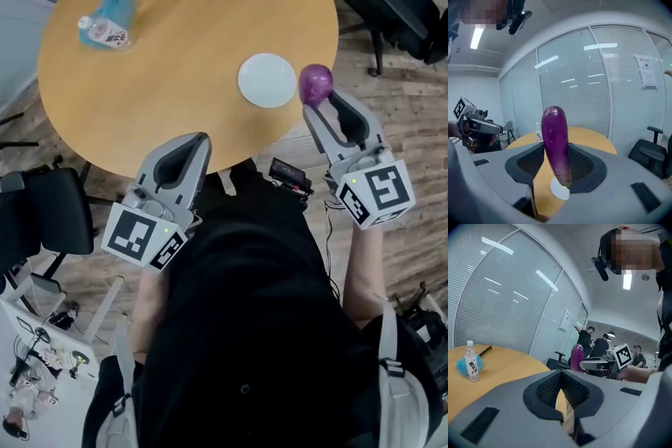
Prompt: what is distance between pixel (513,81) and the eggplant at (555,139)
Response: 209.0 centimetres.

Prompt: How much distance separates the camera from the eggplant at (555,139)?
Response: 9.8 centimetres.

Prompt: What depth would a depth sensor at the camera report for pixel (608,89)?
Response: 72.6 centimetres.

Prompt: Which of pixel (513,81) or pixel (602,133) is the shorter distance from the camera?
Response: Pixel (602,133).

Prompt: Note to self: check how much farther pixel (495,115) is from the camera than pixel (523,122).
Response: 38.4 centimetres.

Prompt: Is pixel (552,63) set back farther from the camera than pixel (535,89)?
Response: No.

Prompt: Quick check: how far is pixel (602,133) from pixel (552,63)?
Response: 135.8 centimetres.

